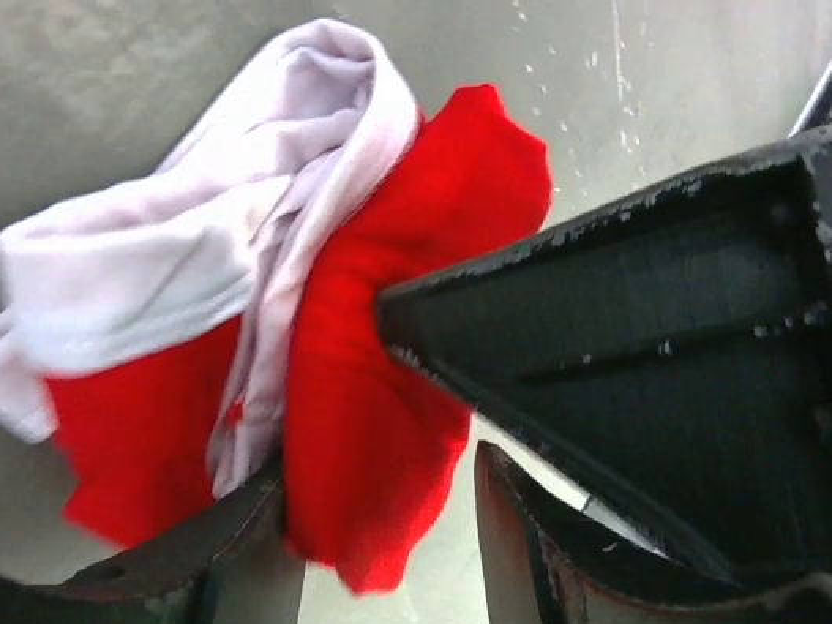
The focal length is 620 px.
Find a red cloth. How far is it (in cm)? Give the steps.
Pixel: (374, 438)
Edges: (318, 560), (482, 85)
Size in pixels = √((482 − 318)² + (560 − 85)²) = 503 px
True size ≈ 10.5 cm
Distance = focal length × true size / size in pixels = 620 × 10.5 / 503 = 12.9 cm
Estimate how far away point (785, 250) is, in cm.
8.4
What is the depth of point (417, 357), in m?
0.123
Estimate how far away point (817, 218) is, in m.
0.078
